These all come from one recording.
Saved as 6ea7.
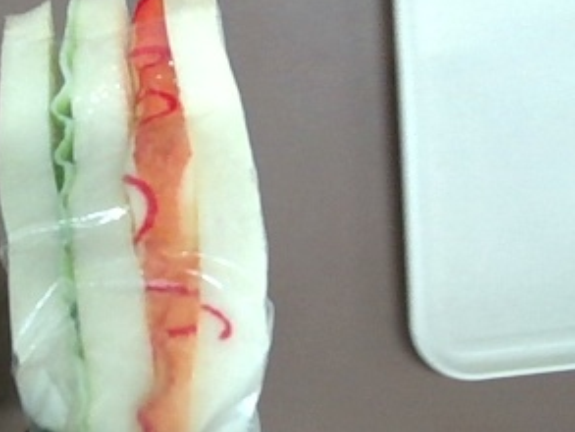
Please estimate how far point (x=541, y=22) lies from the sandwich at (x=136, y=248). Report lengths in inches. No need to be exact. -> about 12 inches
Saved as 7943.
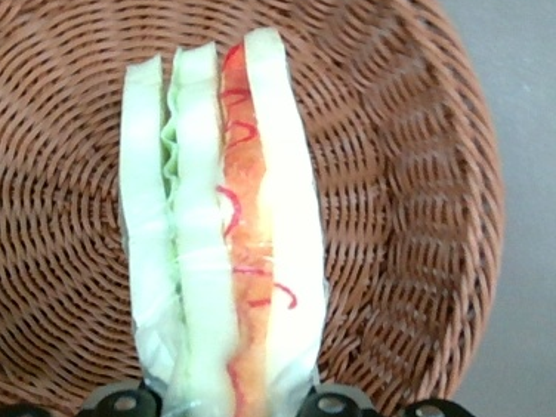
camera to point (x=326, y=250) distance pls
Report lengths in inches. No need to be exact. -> about 11 inches
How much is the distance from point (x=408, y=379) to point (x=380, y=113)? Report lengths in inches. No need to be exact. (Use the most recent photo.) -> about 5 inches
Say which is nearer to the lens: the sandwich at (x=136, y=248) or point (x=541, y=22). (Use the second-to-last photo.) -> the sandwich at (x=136, y=248)
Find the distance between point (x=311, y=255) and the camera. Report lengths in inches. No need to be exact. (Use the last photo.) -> about 5 inches
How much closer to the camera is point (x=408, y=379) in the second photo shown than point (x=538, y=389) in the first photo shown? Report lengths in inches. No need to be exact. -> 7 inches
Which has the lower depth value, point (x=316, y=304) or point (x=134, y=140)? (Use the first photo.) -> point (x=134, y=140)
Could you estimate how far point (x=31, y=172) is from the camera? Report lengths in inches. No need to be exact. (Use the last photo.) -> about 10 inches
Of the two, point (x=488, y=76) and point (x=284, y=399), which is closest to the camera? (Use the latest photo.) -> point (x=284, y=399)
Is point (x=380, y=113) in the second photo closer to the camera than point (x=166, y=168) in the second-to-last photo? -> no
